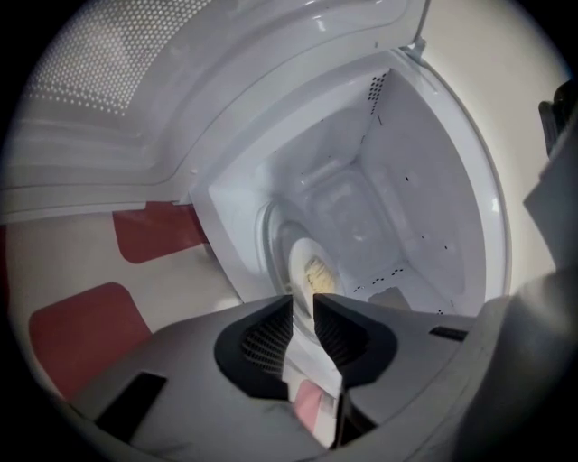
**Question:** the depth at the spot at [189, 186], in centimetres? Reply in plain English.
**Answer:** The spot at [189, 186] is at a depth of 9.5 centimetres.

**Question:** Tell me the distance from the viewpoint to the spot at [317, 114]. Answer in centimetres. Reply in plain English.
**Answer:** Seen from the camera, the spot at [317, 114] lies at a depth of 8.5 centimetres.

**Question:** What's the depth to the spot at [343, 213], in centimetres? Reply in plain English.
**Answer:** Looking through the camera, the spot at [343, 213] is about 31.9 centimetres away.

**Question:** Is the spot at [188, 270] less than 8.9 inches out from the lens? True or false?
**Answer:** True.

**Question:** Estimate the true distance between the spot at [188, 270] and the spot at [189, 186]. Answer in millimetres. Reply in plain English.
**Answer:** The spot at [188, 270] and the spot at [189, 186] are 72 millimetres apart.

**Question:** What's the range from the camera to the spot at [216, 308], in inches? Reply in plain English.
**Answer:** The spot at [216, 308] has a depth from the camera of 4.0 inches.

